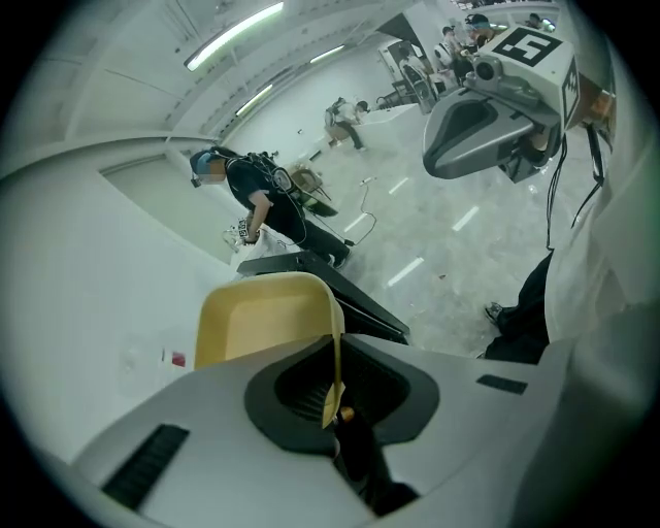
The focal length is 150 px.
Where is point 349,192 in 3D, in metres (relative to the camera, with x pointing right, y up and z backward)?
(0.263, 1.104, -2.355)

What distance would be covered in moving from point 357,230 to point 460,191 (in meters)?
1.207

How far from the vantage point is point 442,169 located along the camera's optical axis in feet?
0.310

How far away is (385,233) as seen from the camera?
1.542 meters

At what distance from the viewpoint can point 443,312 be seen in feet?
2.972

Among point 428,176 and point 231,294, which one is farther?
point 428,176

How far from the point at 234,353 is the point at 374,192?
2.232 m

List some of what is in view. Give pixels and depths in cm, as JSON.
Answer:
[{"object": "fridge", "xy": [356, 308], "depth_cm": 46.2}]

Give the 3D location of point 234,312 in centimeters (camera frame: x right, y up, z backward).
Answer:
(-10.6, -5.6, -14.8)

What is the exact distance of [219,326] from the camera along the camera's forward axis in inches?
5.54

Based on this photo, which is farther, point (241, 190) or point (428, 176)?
point (428, 176)

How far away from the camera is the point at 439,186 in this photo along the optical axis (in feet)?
4.669

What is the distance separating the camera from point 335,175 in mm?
2984

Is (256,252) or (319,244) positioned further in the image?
(319,244)

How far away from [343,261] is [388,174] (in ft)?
4.921

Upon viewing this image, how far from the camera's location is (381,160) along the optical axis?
7.735 feet

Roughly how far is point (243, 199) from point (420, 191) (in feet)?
5.729

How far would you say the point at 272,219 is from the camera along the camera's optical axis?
1038 millimetres
